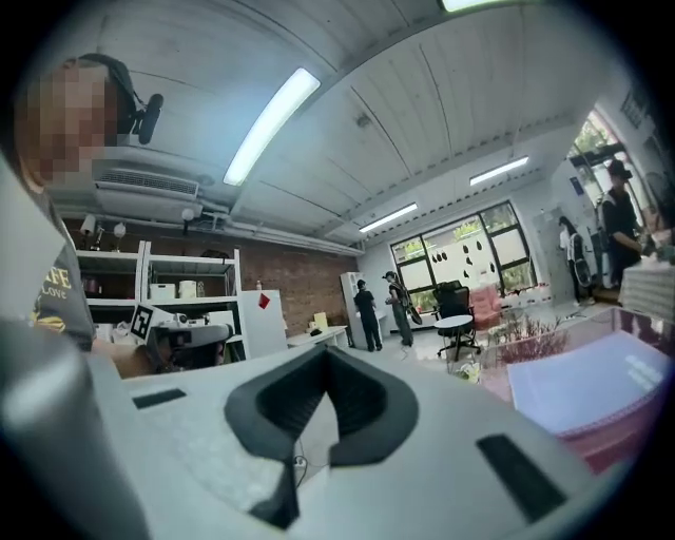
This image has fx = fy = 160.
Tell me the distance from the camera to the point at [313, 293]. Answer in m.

approximately 3.12 m

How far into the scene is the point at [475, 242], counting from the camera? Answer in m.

approximately 2.95 m

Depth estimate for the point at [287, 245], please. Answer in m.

approximately 2.94 m

